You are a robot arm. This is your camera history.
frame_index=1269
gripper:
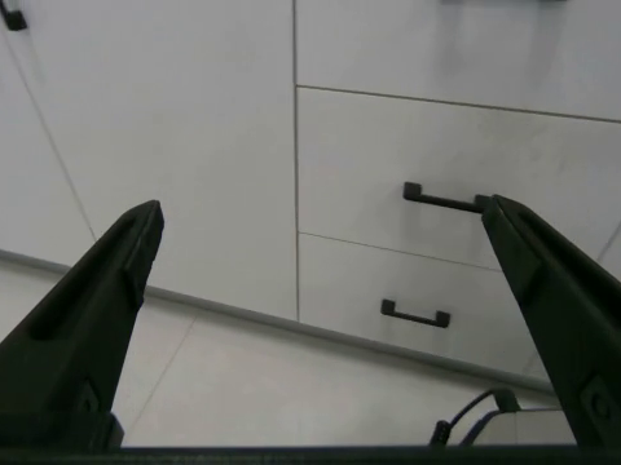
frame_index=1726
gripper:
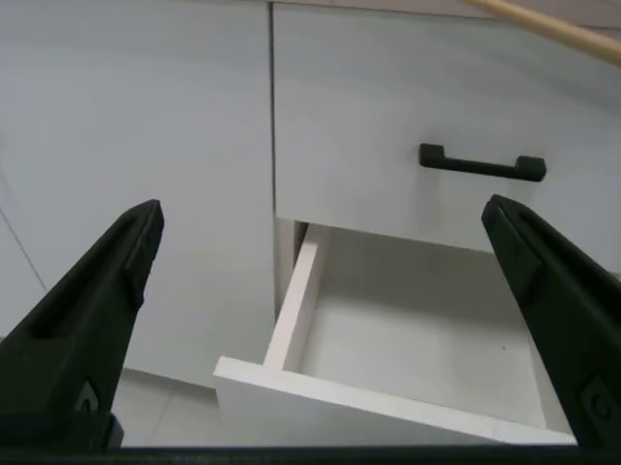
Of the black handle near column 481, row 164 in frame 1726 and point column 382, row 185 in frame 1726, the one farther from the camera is point column 382, row 185 in frame 1726.
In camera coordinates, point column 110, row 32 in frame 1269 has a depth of 0.483 metres.
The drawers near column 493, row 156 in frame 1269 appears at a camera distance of 0.467 metres.
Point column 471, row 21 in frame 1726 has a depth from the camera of 0.310 metres.
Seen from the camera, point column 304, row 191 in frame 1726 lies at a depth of 0.437 metres.
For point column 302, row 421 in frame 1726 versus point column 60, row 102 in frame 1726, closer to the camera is point column 302, row 421 in frame 1726.
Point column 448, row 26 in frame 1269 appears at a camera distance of 0.401 metres.
